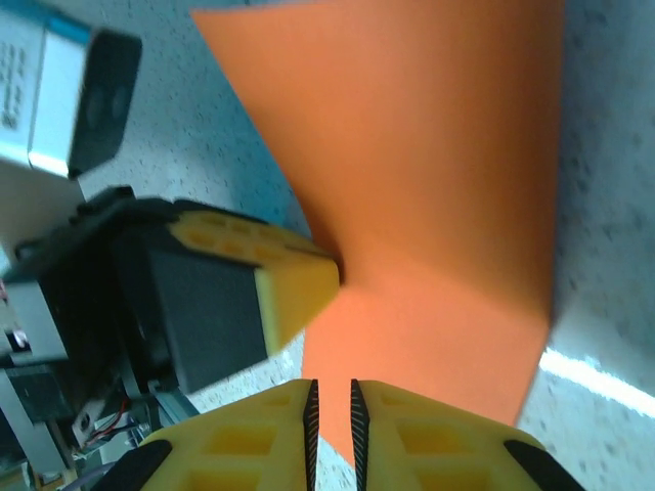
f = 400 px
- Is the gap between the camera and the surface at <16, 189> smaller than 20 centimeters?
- yes
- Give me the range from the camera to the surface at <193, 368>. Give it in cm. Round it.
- Looks like 14 centimeters.
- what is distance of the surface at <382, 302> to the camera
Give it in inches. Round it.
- The surface at <382, 302> sits about 6 inches away.
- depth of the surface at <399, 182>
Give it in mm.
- Somewhere near 123 millimeters.
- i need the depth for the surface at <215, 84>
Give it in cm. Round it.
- I'd say 20 centimeters.
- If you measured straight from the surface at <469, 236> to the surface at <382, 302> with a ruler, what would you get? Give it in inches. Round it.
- roughly 2 inches
